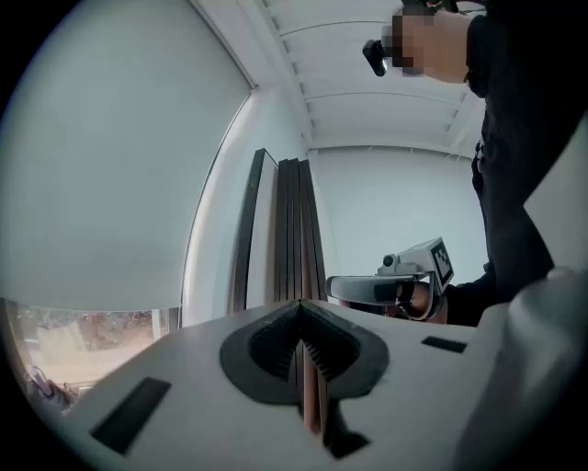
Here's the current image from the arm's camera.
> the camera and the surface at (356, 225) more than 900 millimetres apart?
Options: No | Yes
Yes
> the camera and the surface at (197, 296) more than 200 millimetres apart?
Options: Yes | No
Yes
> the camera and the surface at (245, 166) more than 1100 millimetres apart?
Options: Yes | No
No
